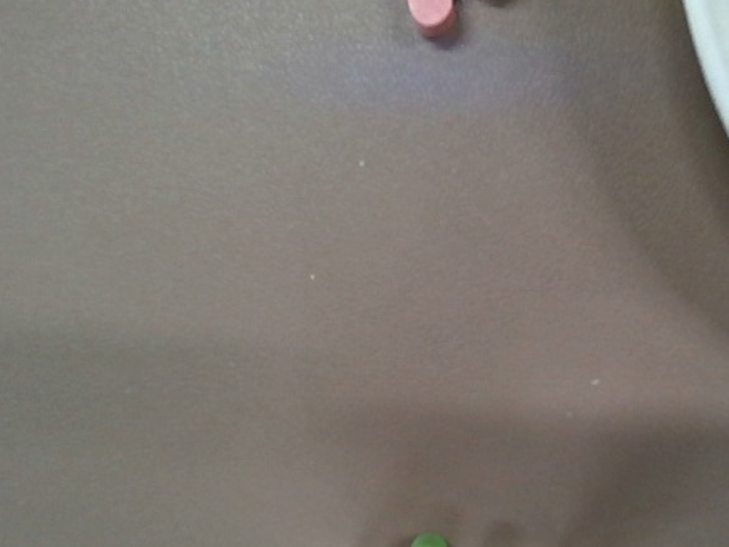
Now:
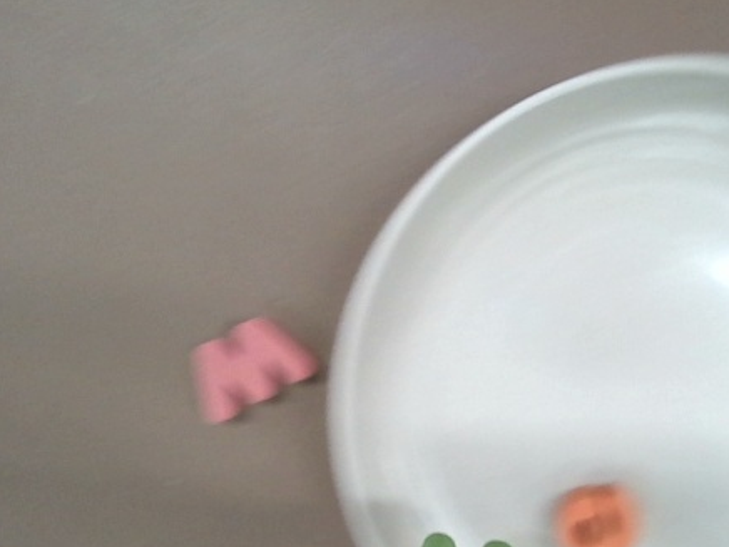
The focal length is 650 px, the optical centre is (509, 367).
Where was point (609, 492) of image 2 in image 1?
out of view
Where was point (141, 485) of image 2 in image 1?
[315, 175]
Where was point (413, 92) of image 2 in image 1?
out of view
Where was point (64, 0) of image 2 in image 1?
out of view
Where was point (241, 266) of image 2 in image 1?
out of view
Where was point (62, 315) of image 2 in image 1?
out of view
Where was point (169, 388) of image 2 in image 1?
[342, 3]
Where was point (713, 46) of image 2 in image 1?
out of view
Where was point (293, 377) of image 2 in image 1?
out of view
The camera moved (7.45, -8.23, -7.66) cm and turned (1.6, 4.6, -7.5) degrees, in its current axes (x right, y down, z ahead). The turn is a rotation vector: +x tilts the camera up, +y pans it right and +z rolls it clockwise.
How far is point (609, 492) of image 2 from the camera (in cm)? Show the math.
Same point in image 1: out of view, so can't triangulate
Estimated depth ≈ 20.9 cm
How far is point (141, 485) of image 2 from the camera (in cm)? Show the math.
Same point in image 1: (315, 175)
Lens distortion: small
With the camera's turn undone = (315, 175) rotated by (-1.6, -4.6, 7.5) degrees = (285, 162)
Parallax in y = 162 − 485 = -323 px
Pixels from centre = 162 − 367 = -205 px
Depth = (focal length × move down − pixels from centre × move ahead) / parallax = (650 × (-8.23) − (-205) × (-7.66)) / (-323) = (-5349.5 − 1570.3) / (-323) = -6919.8 / (-323) = 21.4 cm
